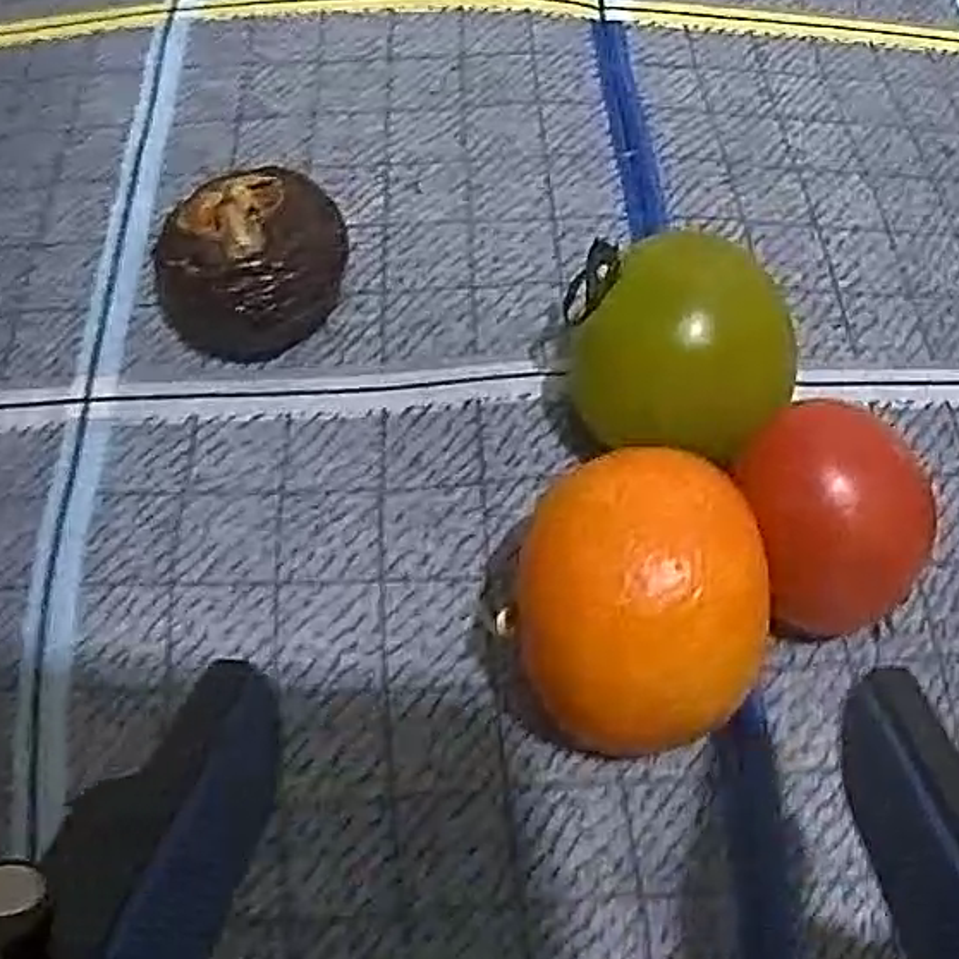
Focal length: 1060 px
Zoomed in at the bottom of this image and scrolling up, which of the dark brown fruit at (x=251, y=258) or the red tomato at (x=832, y=483) comes into view first?
=> the red tomato
If a robot wrongly reported which side of the red tomato at (x=832, y=483) the dark brown fruit at (x=251, y=258) is on, what did it report, left or right?
=> right
Suppose the wrist-camera picture is spun 180 degrees. Of the dark brown fruit at (x=251, y=258) or the red tomato at (x=832, y=483), which ends up closer to the image's bottom?
=> the dark brown fruit
Sweeping a vertical line from the image's left edge toward its right, would it reach the dark brown fruit at (x=251, y=258) before the red tomato at (x=832, y=483)?
=> yes
